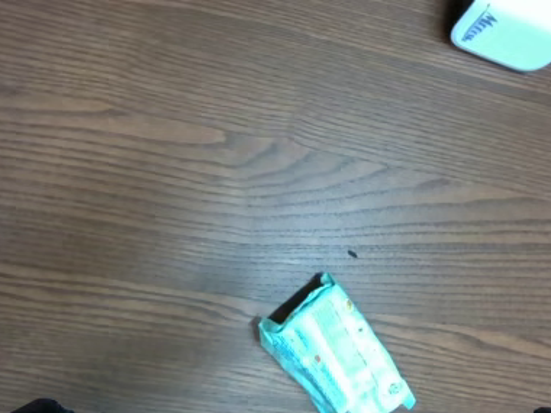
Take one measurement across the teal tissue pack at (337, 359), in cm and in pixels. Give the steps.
Actual size ≈ 6.6 cm
Endpoints: (300, 384), (375, 335)
Size in pixels = sqrt((375 - 300)^2 + (384 - 335)^2) = 90 px
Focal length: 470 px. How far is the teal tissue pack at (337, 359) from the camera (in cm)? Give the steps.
Distance from the camera = focal length * actual size / size in pixels = 470 * 6.6 / 90 = 34.5 cm
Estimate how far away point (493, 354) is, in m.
0.397
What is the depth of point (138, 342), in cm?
34.1
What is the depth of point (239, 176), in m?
0.356
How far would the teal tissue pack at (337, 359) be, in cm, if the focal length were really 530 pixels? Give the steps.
Distance from the camera = focal length * actual size / size in pixels = 530 * 6.6 / 90 = 38.9 cm
